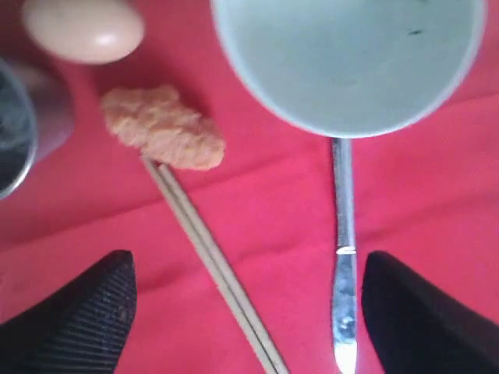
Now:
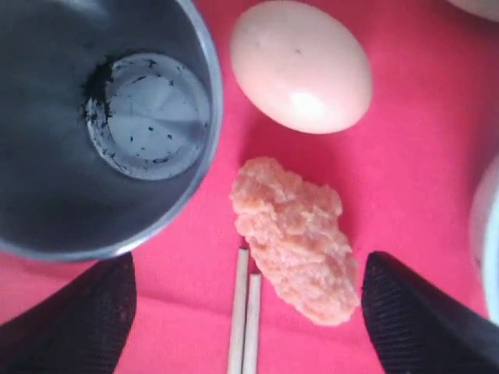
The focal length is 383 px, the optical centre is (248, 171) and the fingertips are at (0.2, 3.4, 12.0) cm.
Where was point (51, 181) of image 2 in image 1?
out of view
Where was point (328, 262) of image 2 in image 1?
[186, 129]
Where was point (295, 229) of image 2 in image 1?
[151, 121]
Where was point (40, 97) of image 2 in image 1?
out of view
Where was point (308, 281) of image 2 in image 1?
[183, 148]
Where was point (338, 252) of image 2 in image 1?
[190, 120]
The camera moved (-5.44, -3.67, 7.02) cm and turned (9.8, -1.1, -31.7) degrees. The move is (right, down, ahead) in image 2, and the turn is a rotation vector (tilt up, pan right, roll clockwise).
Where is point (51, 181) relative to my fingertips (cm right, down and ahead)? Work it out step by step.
In image 1: out of view, so can't triangulate
Depth ~ 12.7 cm
Right of the camera = (x - centre x) * depth / focal length = (51 - 248) * 12.7 / 383 = -6.5 cm
Down from the camera = (y - centre y) * depth / focal length = (181 - 171) * 12.7 / 383 = 0.3 cm
From the fingertips = (right, down, depth) - fingertips = (-6.5, 0.3, 12.7) - (0.2, 3.4, 12.0) = (-6.7, -3.1, 0.7) cm
Between the fingers? no
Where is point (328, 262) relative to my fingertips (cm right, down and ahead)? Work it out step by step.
In image 1: (186, 129)
Lens distortion: small
With the camera's turn undone = (186, 129) rotated by (-9.8, 1.1, 31.7) degrees = (207, 167)
Shift in x = 207 - 328 = -121 px
Pixels from centre = 207 - 248 = -41 px
Depth = (focal length * move right - pixels from centre * move ahead) / shift = (383 * (-5.44) - (-41) * 7.02) / (-121) = (-2083.52 - (-287.82)) / (-121) = -1795.7 / (-121) = 14.8 cm
Right of the camera = (x - centre x) * depth / focal length = (328 - 248) * 14.8 / 383 = 3.1 cm
Down from the camera = (y - centre y) * depth / focal length = (262 - 171) * 14.8 / 383 = 3.5 cm
From the fingertips = (right, down, depth) - fingertips = (3.1, 3.5, 14.8) - (0.2, 3.4, 12.0) = (2.9, 0.1, 2.8) cm
Between the fingers? no
